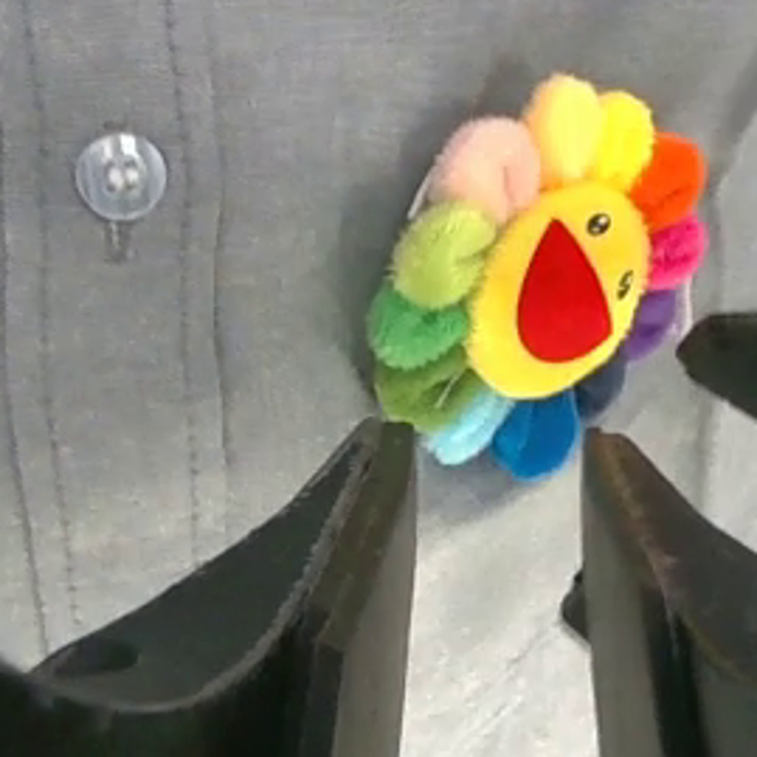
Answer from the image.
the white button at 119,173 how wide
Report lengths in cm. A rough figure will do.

1cm, roughly.

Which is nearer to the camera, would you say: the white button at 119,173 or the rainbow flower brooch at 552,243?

the white button

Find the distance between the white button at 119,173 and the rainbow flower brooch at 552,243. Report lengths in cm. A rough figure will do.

My estimate is 7cm.

